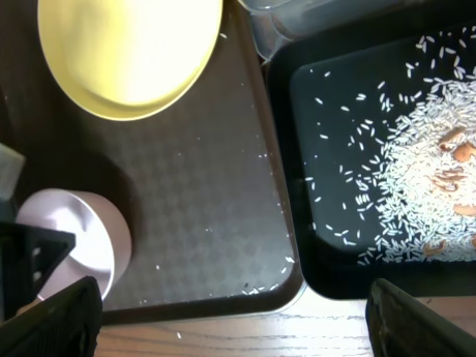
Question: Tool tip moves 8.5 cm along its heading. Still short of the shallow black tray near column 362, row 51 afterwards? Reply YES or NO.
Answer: YES

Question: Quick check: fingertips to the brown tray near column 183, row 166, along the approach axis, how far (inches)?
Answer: 8.5

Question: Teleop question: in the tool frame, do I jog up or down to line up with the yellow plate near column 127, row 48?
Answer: up

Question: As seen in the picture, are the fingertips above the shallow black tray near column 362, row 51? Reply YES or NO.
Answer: NO

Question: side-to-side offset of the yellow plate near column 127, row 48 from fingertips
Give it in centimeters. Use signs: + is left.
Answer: 9.6

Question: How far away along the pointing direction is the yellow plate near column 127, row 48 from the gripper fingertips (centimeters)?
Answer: 26.0

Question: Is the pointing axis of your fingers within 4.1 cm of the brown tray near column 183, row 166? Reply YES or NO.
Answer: NO

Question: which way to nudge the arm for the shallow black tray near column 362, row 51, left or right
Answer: right

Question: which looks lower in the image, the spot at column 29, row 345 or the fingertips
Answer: the spot at column 29, row 345

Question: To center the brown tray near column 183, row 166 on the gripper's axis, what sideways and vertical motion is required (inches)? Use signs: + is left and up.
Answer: [1.7, -1.6]

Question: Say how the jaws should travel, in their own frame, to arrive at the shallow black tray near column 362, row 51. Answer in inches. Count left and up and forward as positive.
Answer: [-3.8, 2.3, 7.7]

